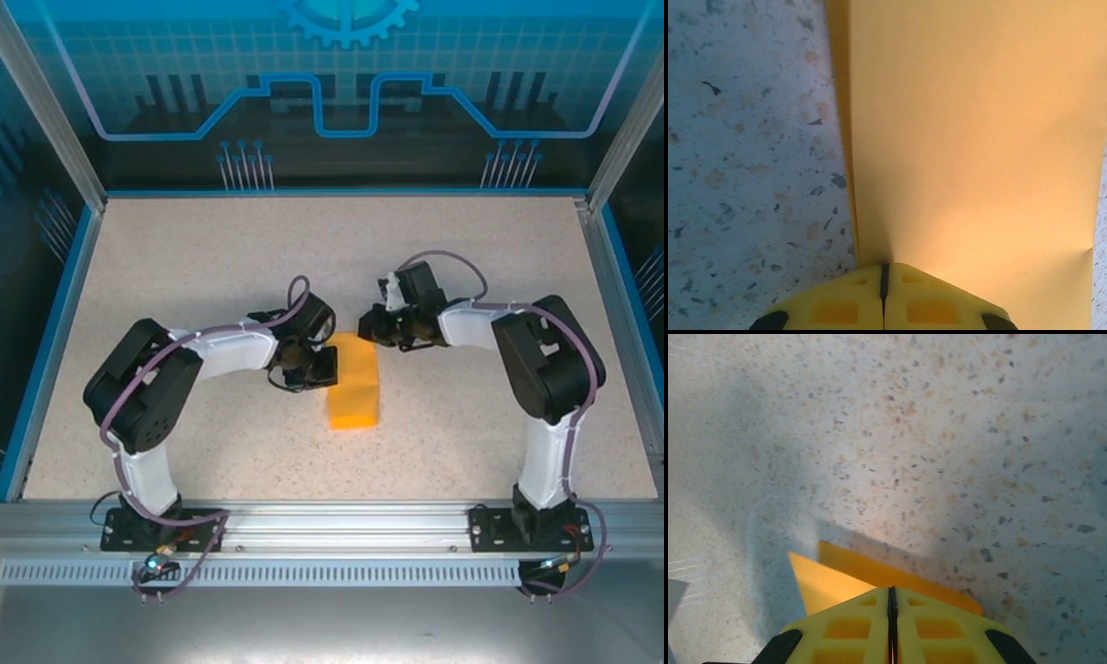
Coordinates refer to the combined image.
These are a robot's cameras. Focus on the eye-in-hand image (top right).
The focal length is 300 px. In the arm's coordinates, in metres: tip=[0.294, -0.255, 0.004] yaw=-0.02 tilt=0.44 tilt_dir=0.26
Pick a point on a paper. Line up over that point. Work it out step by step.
Paper: at (971, 123)
Spot straight below the gripper: (883, 279)
Offset right in the image ~ 0.027 m
Offset up in the image ~ 0.048 m
Image right, in the arm's axes = (cos(yaw), sin(yaw)) = (cos(-0.02), sin(-0.02)) = (1.000, -0.020)
Image up, in the arm's axes = (-sin(yaw), cos(yaw)) = (0.020, 1.000)
Move = offset right * image right + offset up * image up = 0.027 * (1.000, -0.020) + 0.048 * (0.020, 1.000) = (0.028, 0.047) m
Goal = tip + move = (0.294, -0.255) + (0.028, 0.047) = (0.322, -0.208) m
Length of the move = sqrt(0.028**2 + 0.047**2) = 0.055 m
Lined up before the move (within 0.02 m)? 0.055 >= 0.02, so no
